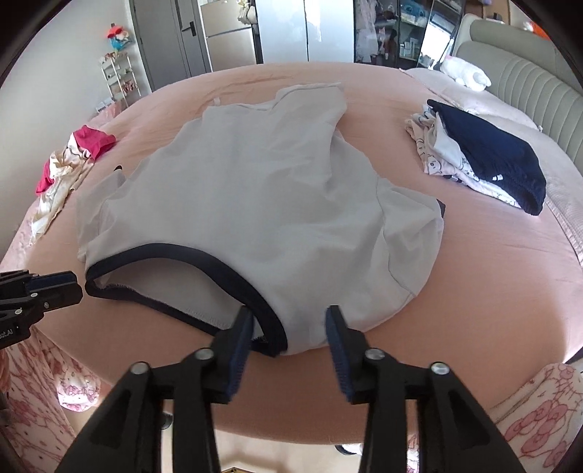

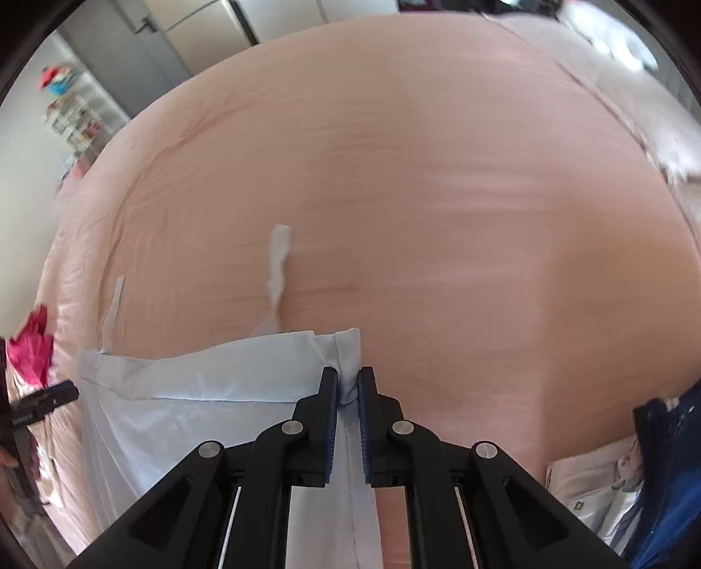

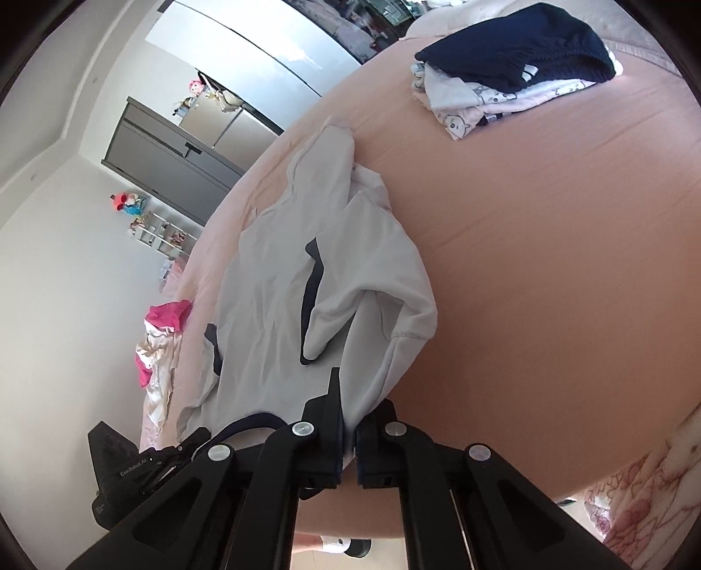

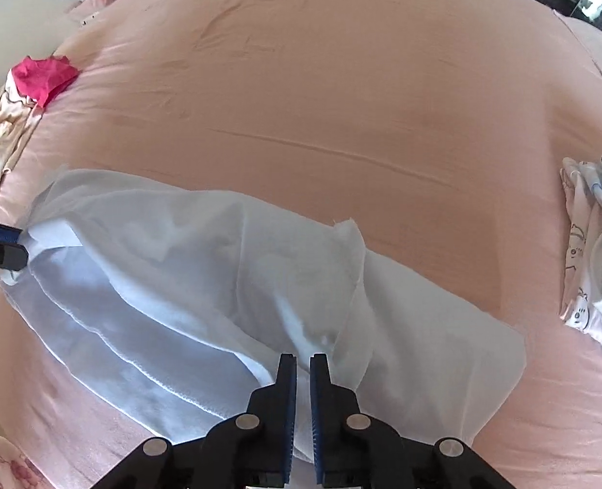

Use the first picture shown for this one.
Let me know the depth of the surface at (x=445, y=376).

0.055 meters

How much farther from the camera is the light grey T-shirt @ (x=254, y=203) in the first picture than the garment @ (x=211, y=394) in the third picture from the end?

0.047 meters

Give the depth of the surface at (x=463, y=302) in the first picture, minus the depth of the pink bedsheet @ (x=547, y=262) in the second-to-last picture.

0.034 meters

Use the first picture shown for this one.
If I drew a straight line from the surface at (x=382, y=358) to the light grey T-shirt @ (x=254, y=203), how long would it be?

0.152 meters

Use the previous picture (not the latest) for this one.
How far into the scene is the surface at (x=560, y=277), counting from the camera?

0.100 meters

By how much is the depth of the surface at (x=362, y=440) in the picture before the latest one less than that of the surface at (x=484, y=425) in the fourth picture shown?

0.027 meters

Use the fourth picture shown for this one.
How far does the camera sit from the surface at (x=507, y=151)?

0.172 meters

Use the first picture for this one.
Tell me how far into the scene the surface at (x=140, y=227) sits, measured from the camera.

0.172 meters

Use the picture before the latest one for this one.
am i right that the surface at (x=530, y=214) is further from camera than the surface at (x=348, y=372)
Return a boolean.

true

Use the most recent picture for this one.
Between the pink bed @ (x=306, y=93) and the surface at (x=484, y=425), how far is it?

0.243 meters

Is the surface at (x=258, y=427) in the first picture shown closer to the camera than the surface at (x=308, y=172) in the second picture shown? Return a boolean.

true

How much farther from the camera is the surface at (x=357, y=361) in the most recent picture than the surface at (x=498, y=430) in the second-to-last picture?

0.024 meters

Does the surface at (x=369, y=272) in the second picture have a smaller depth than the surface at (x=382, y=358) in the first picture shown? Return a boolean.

false

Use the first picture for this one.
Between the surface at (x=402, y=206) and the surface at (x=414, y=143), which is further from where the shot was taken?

the surface at (x=414, y=143)

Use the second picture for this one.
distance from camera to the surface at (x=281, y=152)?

0.183 meters

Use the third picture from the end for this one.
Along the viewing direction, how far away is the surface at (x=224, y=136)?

0.214 meters

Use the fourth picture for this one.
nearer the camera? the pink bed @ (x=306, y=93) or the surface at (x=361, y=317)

the surface at (x=361, y=317)

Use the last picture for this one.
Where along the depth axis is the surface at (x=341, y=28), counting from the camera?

0.248 meters

